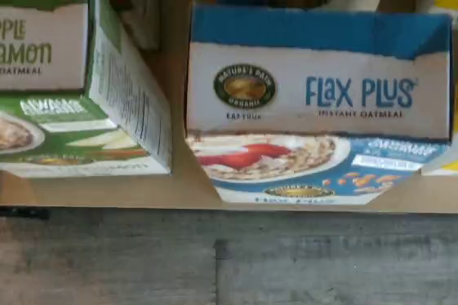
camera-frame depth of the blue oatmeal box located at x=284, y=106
It's roughly 23.2 cm from the lens.
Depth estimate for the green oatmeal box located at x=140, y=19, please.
37.9 cm, roughly.
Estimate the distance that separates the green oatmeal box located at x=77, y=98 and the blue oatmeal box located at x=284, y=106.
Straight line: 9.5 cm.
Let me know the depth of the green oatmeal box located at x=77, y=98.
About 22.7 cm.
